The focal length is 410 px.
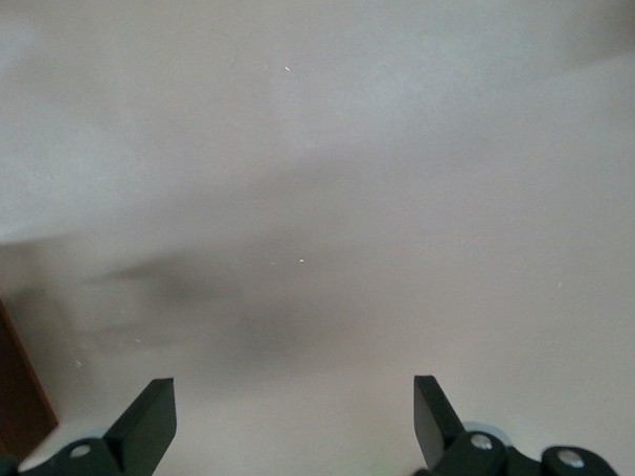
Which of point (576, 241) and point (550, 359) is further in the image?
point (550, 359)

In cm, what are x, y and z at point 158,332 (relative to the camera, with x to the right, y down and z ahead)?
(-26.4, 15.6, 67.4)

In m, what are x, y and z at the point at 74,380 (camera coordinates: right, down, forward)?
(-0.426, 0.250, 0.711)

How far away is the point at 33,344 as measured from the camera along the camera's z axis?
2.290ft

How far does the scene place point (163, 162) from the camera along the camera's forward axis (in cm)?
59.8

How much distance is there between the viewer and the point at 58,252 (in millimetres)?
648

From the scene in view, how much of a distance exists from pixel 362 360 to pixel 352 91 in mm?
416

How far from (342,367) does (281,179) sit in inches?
12.68

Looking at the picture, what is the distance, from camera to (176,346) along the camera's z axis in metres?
0.679

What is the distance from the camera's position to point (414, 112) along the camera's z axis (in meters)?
0.554

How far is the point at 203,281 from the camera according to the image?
25.35 inches

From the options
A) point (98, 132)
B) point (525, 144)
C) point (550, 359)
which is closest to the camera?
point (525, 144)

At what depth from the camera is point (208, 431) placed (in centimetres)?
72.0

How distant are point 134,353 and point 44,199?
11.25 inches

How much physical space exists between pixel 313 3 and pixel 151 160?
317 millimetres

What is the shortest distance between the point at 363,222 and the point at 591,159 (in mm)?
328

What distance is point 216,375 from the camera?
68.8 cm

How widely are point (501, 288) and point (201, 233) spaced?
46.6 centimetres

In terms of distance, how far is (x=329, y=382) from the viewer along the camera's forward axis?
0.676 meters

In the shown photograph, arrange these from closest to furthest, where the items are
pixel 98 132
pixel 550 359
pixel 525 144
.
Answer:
1. pixel 525 144
2. pixel 98 132
3. pixel 550 359

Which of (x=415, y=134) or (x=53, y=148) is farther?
(x=53, y=148)

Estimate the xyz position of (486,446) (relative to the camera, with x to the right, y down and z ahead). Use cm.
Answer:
(4.4, 5.5, 10.5)

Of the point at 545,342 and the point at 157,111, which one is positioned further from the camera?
the point at 545,342
